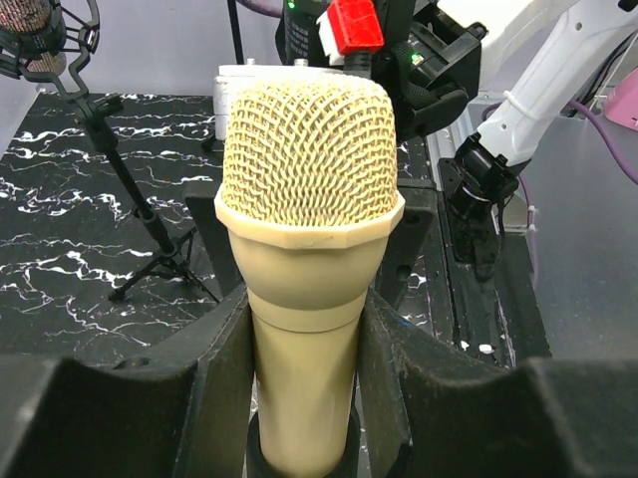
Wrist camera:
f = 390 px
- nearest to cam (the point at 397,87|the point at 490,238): point at 397,87
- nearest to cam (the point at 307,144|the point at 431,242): point at 307,144
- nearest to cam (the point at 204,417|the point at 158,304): point at 204,417
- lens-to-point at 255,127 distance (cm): 8.7
